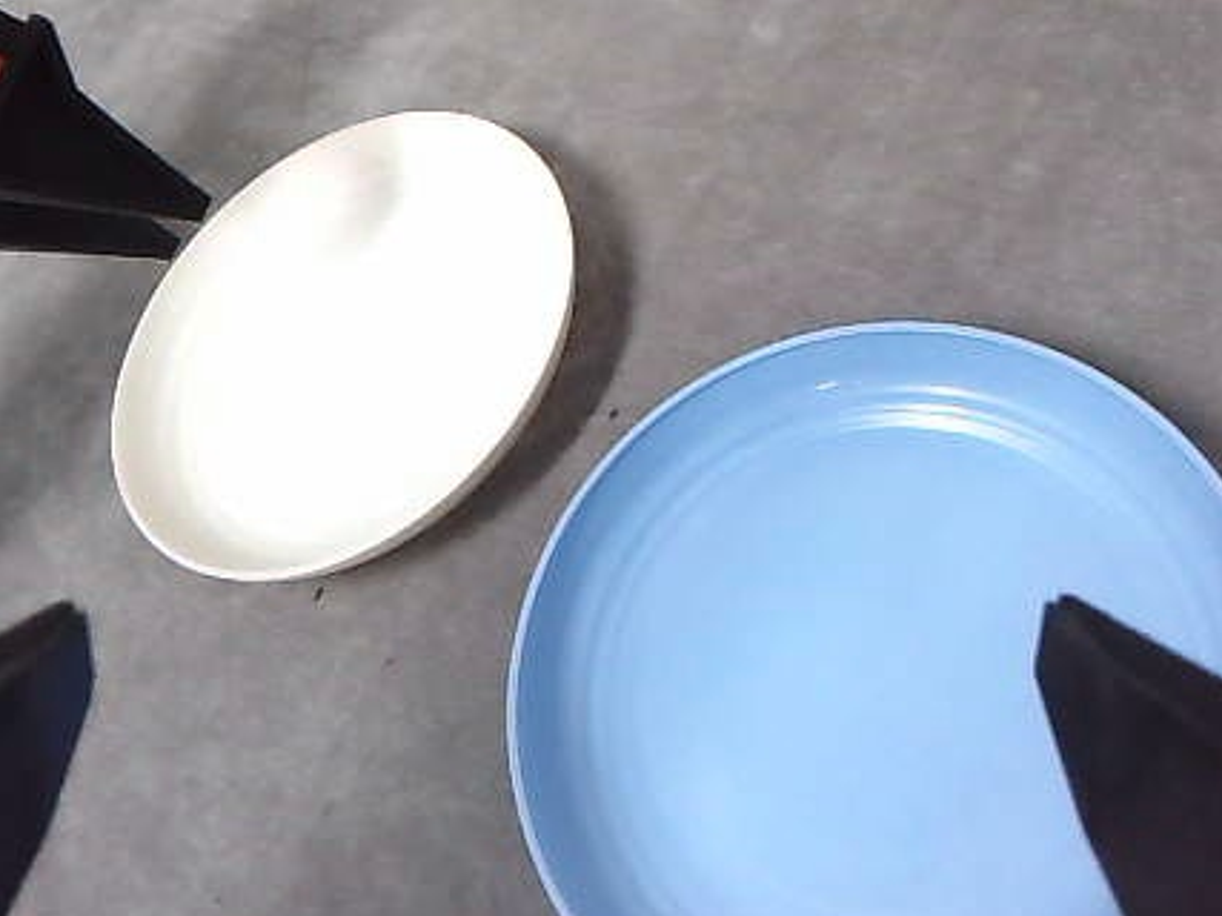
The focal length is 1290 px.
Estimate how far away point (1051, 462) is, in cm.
35.0
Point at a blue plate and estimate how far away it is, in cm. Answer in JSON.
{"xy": [791, 794], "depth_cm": 34.0}
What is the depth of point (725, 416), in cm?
39.1
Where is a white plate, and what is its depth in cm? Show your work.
Pixel: (347, 347)
Edges: (167, 551), (523, 144)
Span in pixels = √((523 - 167)² + (551 - 144)²) = 541 px
Real span ≈ 19.5 cm
Depth = focal length · real span / span in pixels = 1290 · 19.5 / 541 = 46.5 cm
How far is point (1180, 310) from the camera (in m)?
0.368
